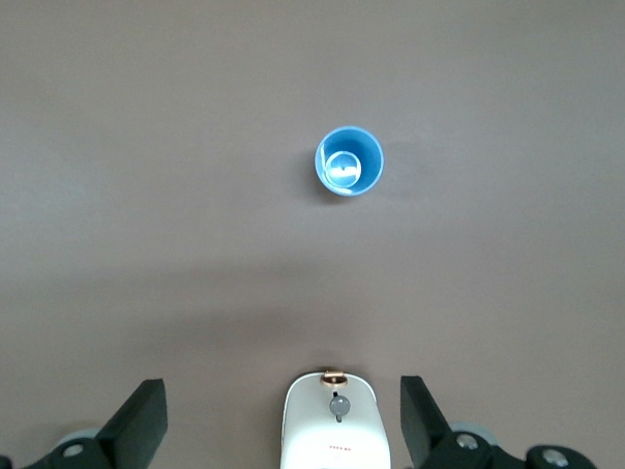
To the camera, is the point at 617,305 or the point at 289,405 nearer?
the point at 289,405

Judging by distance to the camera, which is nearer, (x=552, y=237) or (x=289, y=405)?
(x=289, y=405)

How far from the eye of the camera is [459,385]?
0.614 metres

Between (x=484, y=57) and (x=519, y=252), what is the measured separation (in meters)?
0.292

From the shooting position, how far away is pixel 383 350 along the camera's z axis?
24.08 inches

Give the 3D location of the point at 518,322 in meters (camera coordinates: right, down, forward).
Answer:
(0.315, 0.134, 0.607)

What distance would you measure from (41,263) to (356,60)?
56.6 cm

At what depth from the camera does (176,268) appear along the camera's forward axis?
606 mm

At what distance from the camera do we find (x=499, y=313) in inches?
23.88

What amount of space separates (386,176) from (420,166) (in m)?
0.053

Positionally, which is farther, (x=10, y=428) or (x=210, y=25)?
(x=10, y=428)

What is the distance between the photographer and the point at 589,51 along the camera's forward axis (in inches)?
22.90

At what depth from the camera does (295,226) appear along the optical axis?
0.601 metres

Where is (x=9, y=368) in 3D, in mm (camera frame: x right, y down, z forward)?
(-476, 210, 618)

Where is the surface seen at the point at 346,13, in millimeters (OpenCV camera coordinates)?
(49, -320, 581)

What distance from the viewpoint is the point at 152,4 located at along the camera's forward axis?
1.910 feet

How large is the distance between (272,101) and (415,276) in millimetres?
336

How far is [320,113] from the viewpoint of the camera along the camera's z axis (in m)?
0.591

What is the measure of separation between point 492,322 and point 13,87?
2.627 ft

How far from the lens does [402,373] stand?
614mm

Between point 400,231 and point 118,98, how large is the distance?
464mm
